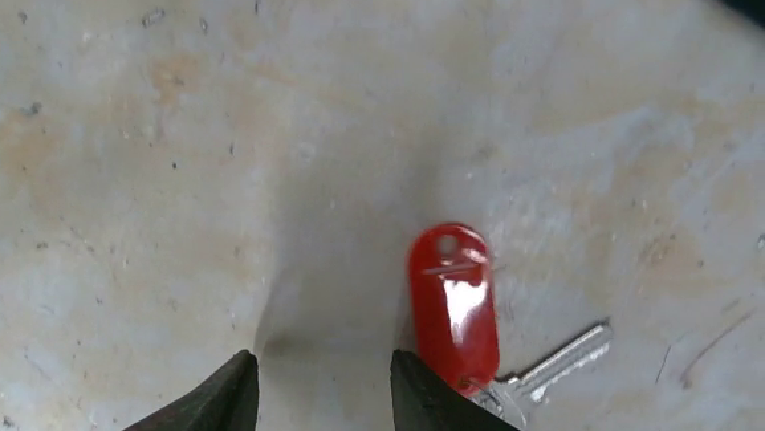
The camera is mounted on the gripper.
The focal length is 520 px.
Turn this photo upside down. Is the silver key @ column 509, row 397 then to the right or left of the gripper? left
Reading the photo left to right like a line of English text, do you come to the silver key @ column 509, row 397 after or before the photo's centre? after
